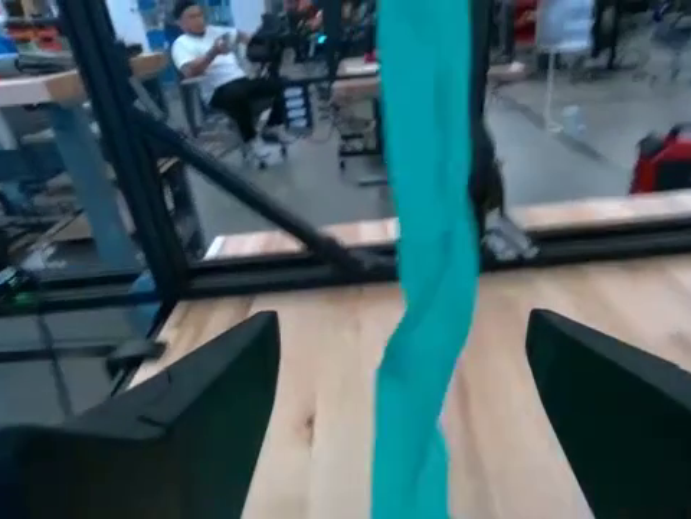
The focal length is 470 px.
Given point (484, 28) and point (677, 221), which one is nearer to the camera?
point (484, 28)

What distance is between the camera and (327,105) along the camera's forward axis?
2069mm

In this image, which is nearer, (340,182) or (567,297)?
(567,297)

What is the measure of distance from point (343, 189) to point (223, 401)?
310.5 centimetres

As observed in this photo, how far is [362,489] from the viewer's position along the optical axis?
1.070ft

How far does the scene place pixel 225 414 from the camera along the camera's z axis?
7.3cm

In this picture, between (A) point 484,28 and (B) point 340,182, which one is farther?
(B) point 340,182

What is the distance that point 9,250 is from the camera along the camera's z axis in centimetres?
61.0

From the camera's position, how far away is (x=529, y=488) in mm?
311

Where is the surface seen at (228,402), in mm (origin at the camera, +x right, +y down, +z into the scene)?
(-18, 23, 74)

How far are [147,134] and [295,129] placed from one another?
5.499ft

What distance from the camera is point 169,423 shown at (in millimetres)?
59

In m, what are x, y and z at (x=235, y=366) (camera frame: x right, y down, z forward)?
(-0.018, 0.017, 0.077)

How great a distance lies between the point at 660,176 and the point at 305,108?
5.608ft

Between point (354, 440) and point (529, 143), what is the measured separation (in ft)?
11.673

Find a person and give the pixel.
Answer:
(223, 75)

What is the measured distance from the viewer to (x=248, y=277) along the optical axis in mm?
589

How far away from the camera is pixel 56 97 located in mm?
1071
